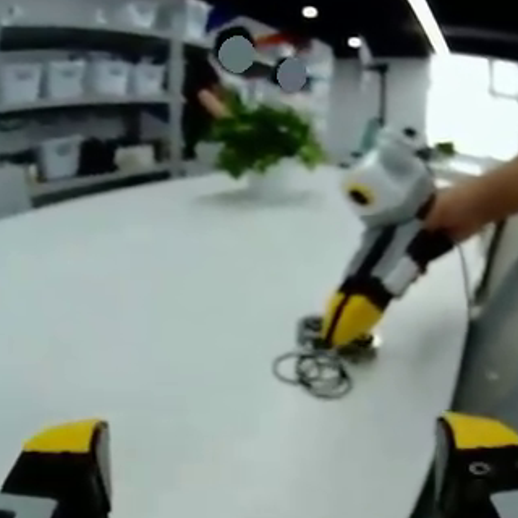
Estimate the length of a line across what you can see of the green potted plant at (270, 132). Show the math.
Actual span ≈ 27.2 cm
Opposite edges: (218, 149), (310, 121)
Span in pixels = √((310 - 218)² + (149 - 121)²) = 96 px
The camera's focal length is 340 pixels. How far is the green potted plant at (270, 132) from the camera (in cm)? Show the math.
Depth = focal length × actual span / span in pixels = 340 × 27.2 / 96 = 96.3 cm
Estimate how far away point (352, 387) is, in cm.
27.8
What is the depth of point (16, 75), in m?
1.44
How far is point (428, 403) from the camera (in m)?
0.25
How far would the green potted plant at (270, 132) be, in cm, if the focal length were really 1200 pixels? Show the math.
Depth = focal length × actual span / span in pixels = 1200 × 27.2 / 96 = 340.0 cm
